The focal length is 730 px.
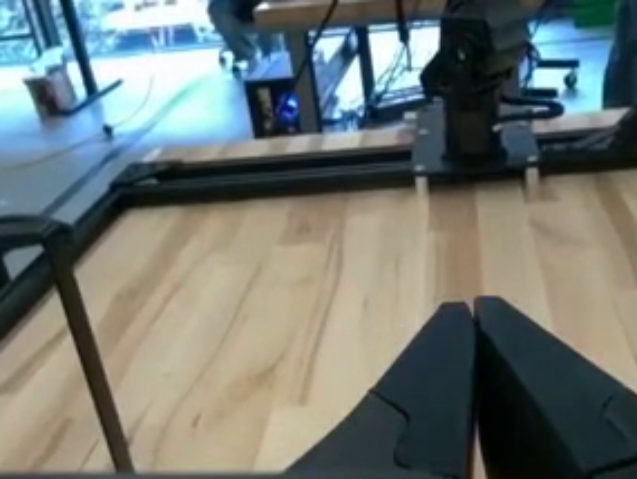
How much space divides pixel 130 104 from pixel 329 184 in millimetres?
3678

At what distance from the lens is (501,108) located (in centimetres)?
71.9

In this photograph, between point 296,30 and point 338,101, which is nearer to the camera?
point 296,30

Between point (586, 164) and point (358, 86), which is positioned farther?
point (358, 86)

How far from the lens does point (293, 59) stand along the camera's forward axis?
2.008 metres

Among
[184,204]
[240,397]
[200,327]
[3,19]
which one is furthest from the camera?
[3,19]

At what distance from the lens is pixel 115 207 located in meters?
0.748

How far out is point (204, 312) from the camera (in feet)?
1.826

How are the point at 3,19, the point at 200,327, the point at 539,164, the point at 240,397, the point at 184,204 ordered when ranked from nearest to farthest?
the point at 240,397, the point at 200,327, the point at 539,164, the point at 184,204, the point at 3,19

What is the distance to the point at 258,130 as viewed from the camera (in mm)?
2654

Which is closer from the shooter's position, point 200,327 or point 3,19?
point 200,327

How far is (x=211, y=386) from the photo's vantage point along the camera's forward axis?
472 millimetres

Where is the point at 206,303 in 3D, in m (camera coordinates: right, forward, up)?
(-0.083, 0.566, -0.048)

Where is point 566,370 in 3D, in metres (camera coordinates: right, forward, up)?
(0.027, 0.078, -0.014)

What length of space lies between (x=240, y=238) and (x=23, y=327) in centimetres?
18.6

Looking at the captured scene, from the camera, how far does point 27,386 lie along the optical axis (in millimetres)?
505

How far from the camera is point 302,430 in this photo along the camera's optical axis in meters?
0.420

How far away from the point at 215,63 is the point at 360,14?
8.835 feet

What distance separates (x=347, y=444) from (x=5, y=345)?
0.546 meters

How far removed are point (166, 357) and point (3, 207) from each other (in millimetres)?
2795

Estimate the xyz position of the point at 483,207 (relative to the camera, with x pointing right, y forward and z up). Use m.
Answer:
(0.150, 0.640, 0.029)

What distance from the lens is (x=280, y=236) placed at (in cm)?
65.2

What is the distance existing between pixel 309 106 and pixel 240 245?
1468 millimetres
